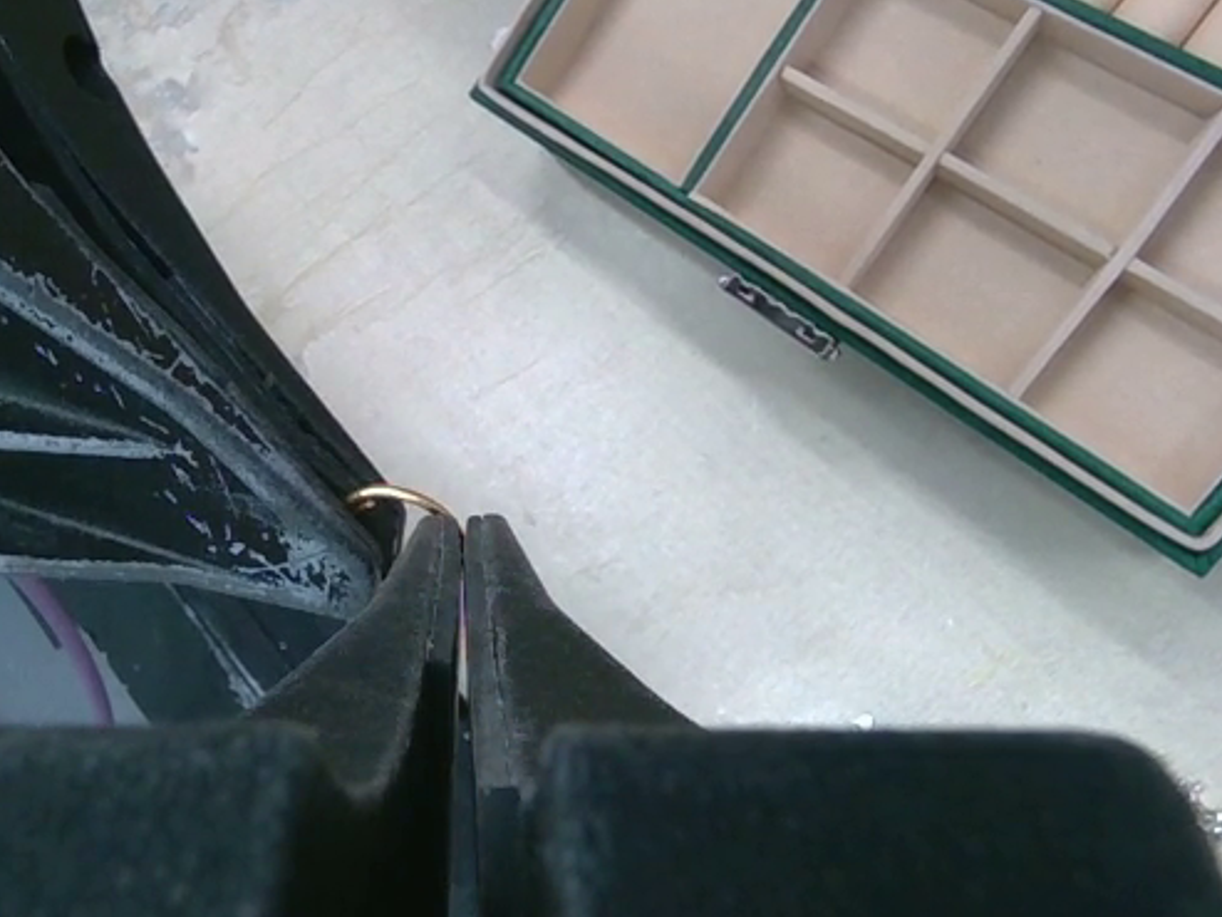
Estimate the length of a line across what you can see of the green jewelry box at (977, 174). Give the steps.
True size: about 9.5 cm
Opposite edges: (863, 353), (1085, 6)
Apparent size = sqrt((1085 - 863)^2 + (353 - 6)^2) = 412 px
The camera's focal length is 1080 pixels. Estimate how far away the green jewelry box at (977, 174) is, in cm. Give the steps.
Distance from the camera = focal length * true size / apparent size = 1080 * 9.5 / 412 = 24.9 cm
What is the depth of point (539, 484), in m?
0.373
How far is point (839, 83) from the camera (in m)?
0.290
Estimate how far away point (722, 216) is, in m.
0.285
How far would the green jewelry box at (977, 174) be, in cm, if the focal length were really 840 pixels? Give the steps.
Distance from the camera = focal length * true size / apparent size = 840 * 9.5 / 412 = 19.4 cm
